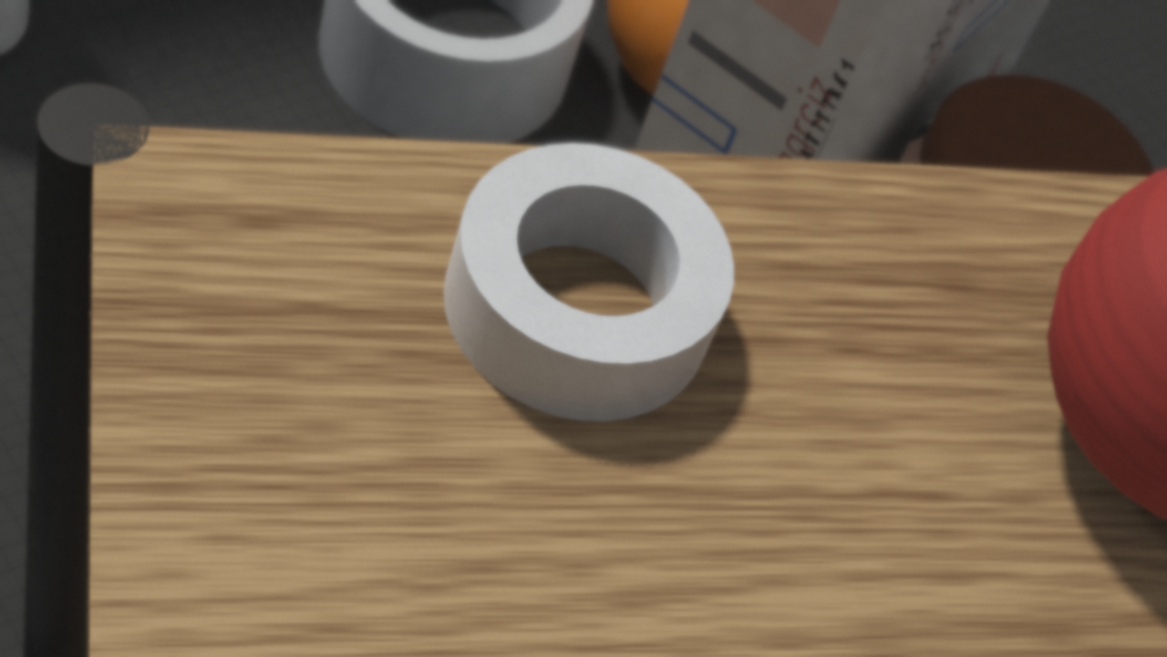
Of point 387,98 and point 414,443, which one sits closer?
point 414,443

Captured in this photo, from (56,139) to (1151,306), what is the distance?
0.690 ft

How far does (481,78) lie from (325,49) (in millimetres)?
71

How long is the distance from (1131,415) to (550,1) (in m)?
0.46

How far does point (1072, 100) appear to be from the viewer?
657 mm

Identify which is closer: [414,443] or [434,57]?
[414,443]

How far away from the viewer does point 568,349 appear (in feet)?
1.25

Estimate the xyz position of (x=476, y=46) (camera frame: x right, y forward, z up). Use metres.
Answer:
(-0.038, 0.743, 0.100)

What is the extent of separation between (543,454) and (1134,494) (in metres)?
0.11

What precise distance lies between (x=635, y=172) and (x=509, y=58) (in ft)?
1.11

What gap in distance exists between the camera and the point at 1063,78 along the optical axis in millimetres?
877

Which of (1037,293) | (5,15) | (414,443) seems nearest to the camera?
(414,443)

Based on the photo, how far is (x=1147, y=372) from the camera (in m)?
0.37

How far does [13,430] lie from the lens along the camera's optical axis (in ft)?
2.18

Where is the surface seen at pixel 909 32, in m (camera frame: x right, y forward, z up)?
(0.093, 0.593, 0.084)

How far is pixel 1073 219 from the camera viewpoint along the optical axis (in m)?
0.46

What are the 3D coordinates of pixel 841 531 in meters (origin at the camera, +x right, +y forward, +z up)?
(0.049, 0.395, -0.038)

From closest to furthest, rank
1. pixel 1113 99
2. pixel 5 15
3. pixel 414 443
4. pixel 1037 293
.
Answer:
pixel 414 443
pixel 1037 293
pixel 5 15
pixel 1113 99

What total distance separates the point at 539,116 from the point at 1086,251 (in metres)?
0.41

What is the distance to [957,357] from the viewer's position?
1.402 ft

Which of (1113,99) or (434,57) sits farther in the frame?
(1113,99)

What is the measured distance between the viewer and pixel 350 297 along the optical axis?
40.2cm

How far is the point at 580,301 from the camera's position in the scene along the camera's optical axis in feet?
1.36
